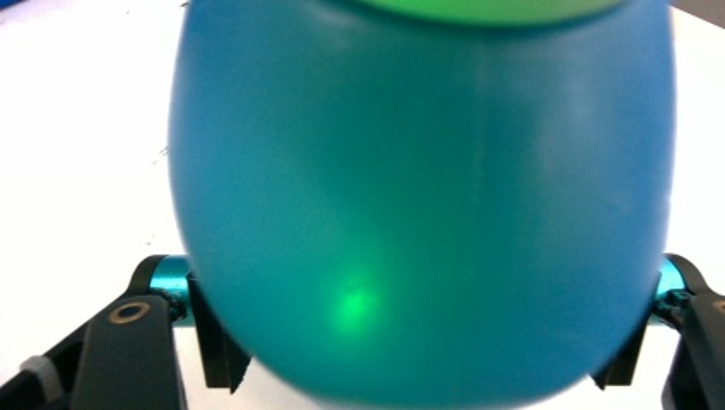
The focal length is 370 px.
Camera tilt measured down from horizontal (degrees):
61
